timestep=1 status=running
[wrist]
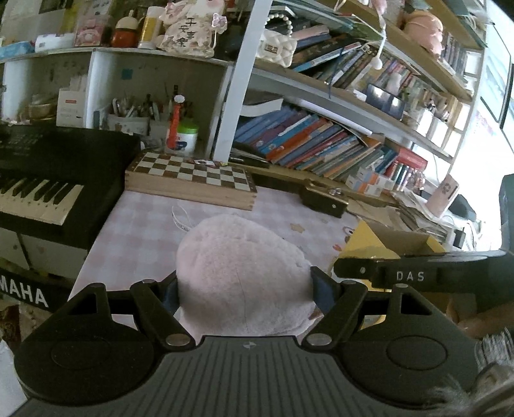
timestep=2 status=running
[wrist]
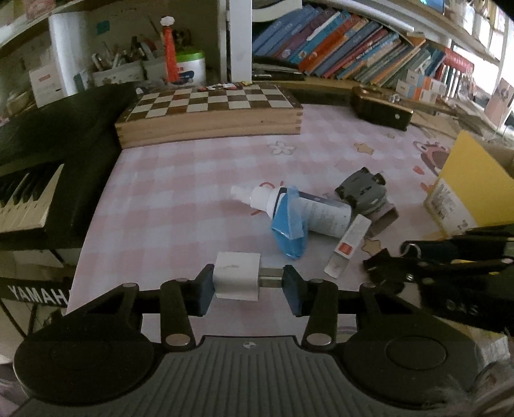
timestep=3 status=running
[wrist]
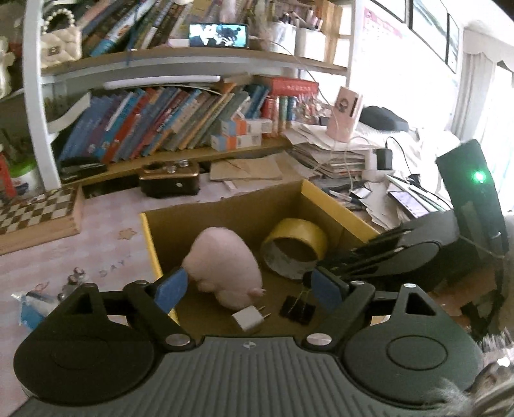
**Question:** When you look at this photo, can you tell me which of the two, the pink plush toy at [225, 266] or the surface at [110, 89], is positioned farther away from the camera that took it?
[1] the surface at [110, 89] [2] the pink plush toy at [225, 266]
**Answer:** 1

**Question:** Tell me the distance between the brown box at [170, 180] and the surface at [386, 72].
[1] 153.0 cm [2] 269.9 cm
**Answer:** 1

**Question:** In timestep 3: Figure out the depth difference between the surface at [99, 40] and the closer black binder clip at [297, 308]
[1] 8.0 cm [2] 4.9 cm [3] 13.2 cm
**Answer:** 1

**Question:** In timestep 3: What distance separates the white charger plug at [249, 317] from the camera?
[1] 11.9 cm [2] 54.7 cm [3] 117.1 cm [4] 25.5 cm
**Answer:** 4

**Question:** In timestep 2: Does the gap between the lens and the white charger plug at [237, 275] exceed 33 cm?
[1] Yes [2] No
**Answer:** 2

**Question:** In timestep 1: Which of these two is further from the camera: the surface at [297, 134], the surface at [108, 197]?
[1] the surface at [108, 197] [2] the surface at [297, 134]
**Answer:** 2

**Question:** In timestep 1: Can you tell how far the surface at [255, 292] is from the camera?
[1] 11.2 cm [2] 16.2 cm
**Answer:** 1

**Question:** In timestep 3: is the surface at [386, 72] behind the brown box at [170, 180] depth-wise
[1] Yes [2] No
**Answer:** 1

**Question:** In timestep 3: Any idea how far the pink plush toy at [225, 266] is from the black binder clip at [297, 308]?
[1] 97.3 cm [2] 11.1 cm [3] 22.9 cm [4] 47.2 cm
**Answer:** 2

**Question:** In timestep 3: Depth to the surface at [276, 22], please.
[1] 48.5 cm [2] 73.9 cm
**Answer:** 1

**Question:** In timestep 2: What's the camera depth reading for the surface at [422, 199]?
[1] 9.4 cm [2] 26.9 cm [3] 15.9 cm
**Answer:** 2

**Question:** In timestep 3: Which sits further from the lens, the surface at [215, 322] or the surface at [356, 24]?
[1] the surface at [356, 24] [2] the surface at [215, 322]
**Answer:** 1

